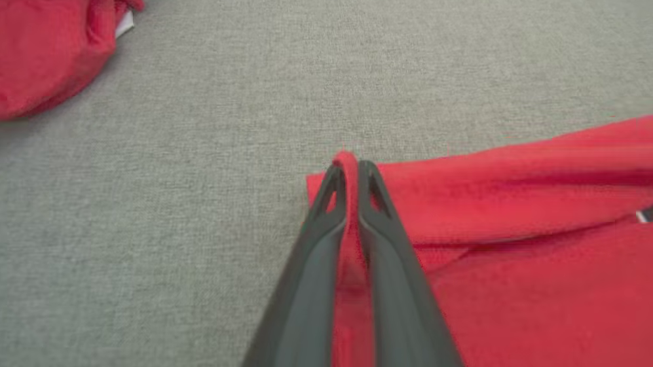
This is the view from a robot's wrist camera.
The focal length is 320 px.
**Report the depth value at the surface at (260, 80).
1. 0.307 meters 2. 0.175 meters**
2.

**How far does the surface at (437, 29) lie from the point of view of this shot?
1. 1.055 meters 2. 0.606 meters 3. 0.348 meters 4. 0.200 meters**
4.

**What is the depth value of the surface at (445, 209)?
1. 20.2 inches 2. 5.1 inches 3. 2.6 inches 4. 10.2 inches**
2.

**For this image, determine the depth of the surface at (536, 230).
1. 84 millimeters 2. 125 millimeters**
2.

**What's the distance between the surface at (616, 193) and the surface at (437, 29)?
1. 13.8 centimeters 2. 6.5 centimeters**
1.

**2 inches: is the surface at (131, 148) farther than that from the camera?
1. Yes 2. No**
1.

